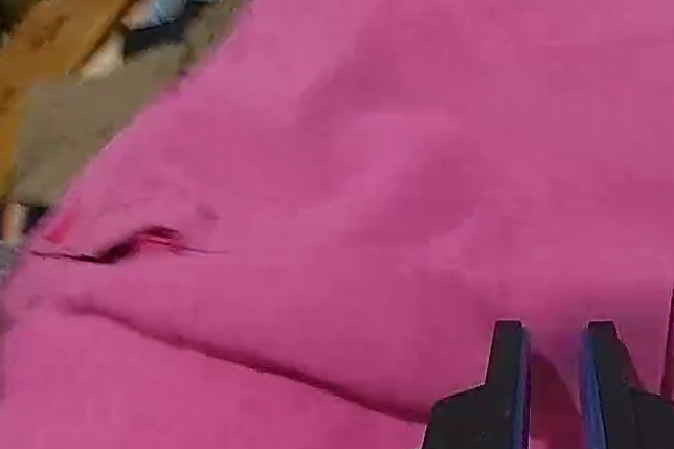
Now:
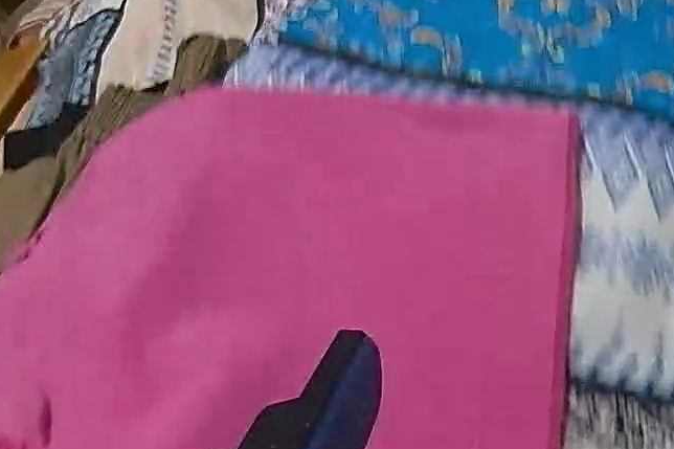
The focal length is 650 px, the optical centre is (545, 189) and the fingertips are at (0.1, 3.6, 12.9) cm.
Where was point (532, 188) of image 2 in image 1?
out of view
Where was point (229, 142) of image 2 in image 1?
out of view
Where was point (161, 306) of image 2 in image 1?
[340, 105]
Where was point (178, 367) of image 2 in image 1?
[357, 158]
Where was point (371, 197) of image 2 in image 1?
[549, 19]
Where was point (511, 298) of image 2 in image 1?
out of view
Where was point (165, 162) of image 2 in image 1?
out of view
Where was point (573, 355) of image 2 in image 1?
out of view
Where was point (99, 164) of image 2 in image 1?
[255, 7]
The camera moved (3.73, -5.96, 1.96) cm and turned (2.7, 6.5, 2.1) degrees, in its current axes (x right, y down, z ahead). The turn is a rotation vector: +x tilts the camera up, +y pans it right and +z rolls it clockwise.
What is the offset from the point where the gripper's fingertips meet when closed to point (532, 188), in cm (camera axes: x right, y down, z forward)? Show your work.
In image 1: out of view, so can't triangulate
Depth by eye ≈ 24.2 cm
Right of the camera = (x - centre x) × depth / focal length = (532 - 545) × 24.2 / 650 = -0.5 cm
Down from the camera = (y - centre y) × depth / focal length = (188 - 189) × 24.2 / 650 = 0.0 cm
From the fingertips = (right, down, depth) - fingertips = (-0.5, 0.0, 24.2) - (0.1, 3.6, 12.9) = (-0.6, -3.6, 11.3) cm
Is that point where the fingertips would close? no
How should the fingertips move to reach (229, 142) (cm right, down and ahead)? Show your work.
In image 1: out of view, so can't triangulate
Depth by eye ≈ 24.5 cm
Right of the camera ≈ -13.0 cm
Down from the camera ≈ -1.9 cm
From the fingertips = (right, down, depth) - fingertips = (-13.0, -1.9, 24.5) - (0.1, 3.6, 12.9) = (-13.1, -5.5, 11.6) cm
Is that point where the fingertips would close? no
